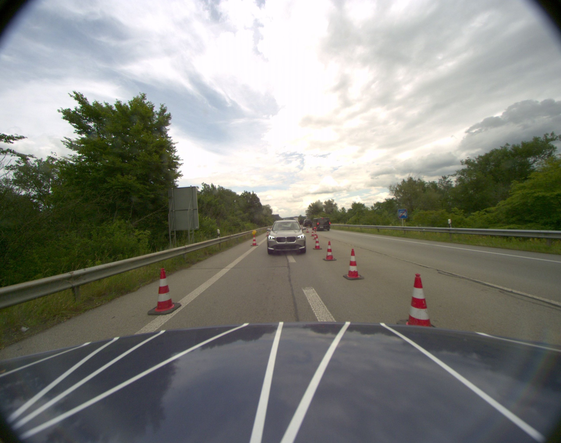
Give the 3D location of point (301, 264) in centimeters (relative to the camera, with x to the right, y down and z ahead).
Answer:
(78, 158, 762)

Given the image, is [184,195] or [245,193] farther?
[245,193]

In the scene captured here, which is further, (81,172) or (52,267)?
(81,172)

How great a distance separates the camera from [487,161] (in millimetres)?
55925

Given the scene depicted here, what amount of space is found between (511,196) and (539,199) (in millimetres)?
1071

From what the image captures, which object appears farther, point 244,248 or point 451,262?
point 244,248

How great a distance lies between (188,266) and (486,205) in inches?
2377

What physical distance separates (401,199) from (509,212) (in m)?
33.1

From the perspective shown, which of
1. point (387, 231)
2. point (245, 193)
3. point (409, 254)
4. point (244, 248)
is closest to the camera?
point (409, 254)

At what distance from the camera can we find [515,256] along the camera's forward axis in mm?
7489

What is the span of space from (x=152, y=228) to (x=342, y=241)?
1296 centimetres

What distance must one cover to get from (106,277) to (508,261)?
1205 centimetres

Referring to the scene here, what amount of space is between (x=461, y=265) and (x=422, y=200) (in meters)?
39.2

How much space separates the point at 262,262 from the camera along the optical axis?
820 centimetres

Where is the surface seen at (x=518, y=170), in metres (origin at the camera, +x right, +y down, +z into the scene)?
(56.78, -12.63, 47.26)

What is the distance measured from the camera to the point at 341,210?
75589 mm

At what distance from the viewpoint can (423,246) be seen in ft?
35.8

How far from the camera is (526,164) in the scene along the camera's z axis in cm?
4687

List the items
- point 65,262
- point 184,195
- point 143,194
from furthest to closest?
point 184,195 > point 143,194 > point 65,262

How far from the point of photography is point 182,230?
11075 mm

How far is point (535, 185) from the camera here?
10.8 metres

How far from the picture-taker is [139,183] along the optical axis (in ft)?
32.7

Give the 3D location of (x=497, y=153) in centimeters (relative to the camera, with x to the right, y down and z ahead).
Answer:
(5640, -1824, 5140)
